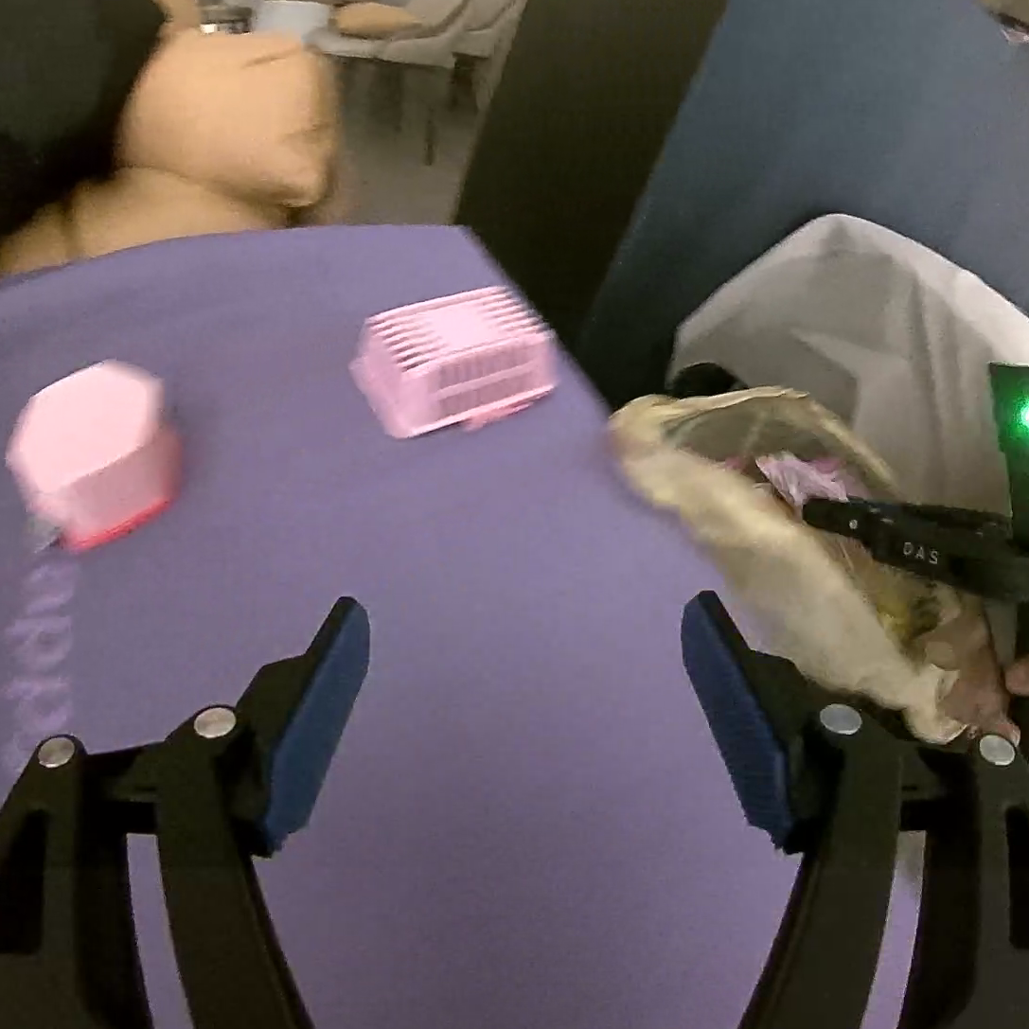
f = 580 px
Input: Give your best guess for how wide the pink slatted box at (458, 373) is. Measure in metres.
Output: 0.064 metres
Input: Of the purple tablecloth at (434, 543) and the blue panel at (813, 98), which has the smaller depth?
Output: the purple tablecloth
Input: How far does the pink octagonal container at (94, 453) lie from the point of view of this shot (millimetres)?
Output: 162 millimetres
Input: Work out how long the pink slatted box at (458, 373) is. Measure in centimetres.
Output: 9.3 centimetres
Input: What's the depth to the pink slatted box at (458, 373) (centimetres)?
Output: 24.4 centimetres
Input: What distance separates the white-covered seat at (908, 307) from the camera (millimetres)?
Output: 340 millimetres
